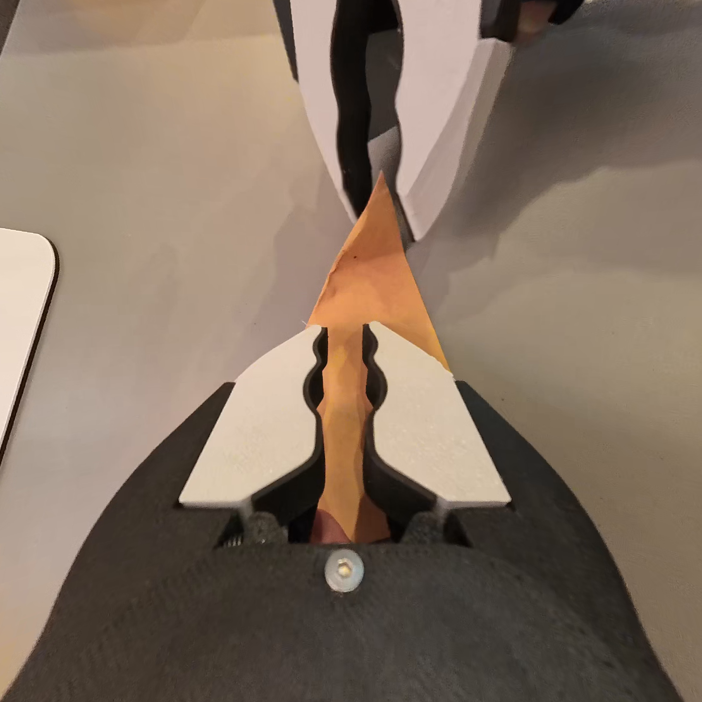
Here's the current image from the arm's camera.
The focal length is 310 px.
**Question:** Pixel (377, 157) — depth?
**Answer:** 0.157 meters

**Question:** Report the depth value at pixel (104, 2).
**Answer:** 0.235 meters

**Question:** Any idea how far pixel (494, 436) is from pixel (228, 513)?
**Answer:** 0.062 meters

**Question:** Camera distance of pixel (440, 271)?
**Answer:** 0.142 meters

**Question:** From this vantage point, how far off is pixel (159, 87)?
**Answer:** 0.206 meters

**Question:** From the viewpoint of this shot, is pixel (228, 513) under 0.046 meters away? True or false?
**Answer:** false

